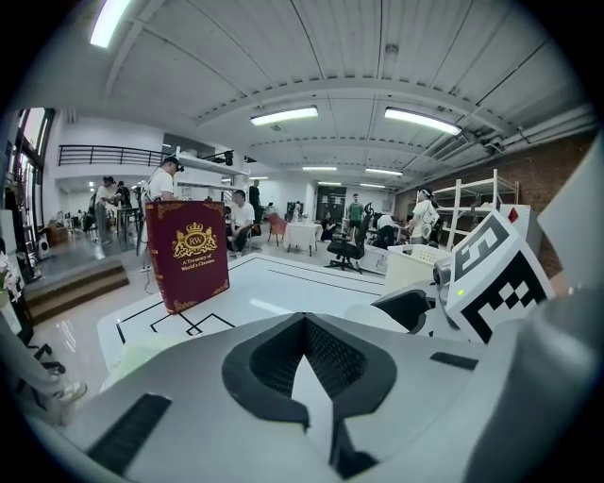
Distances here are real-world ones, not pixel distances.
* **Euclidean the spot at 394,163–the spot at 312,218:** 3.41 m
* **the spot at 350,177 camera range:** 4.68 m
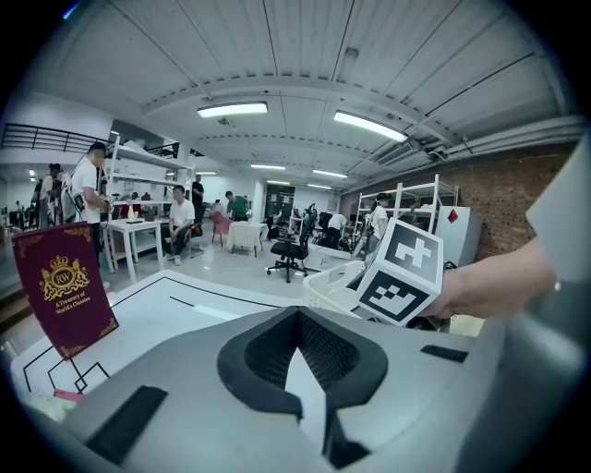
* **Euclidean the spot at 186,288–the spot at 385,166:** 4.55 m
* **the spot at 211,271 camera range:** 1.99 m
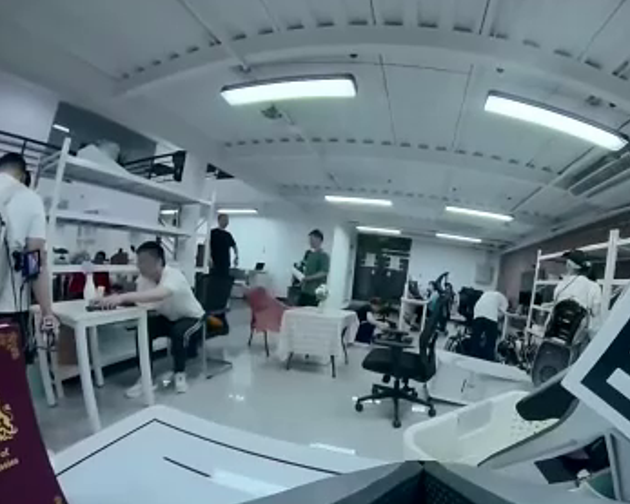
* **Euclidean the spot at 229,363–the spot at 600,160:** 4.69 m
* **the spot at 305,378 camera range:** 2.69 m
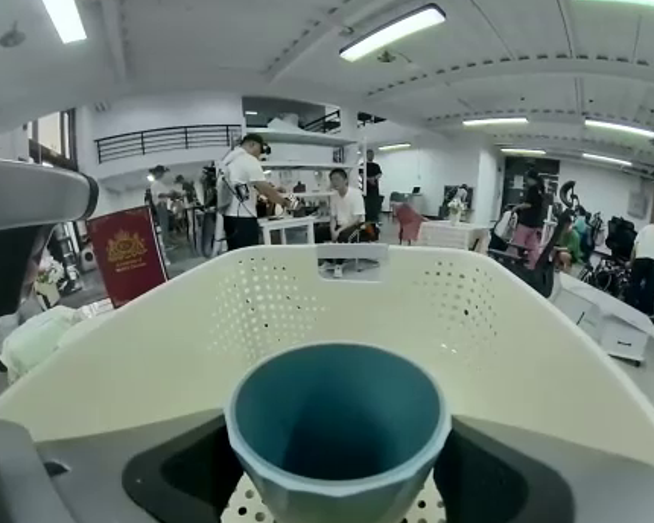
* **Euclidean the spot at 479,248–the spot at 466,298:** 3.03 m
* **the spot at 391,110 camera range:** 4.36 m
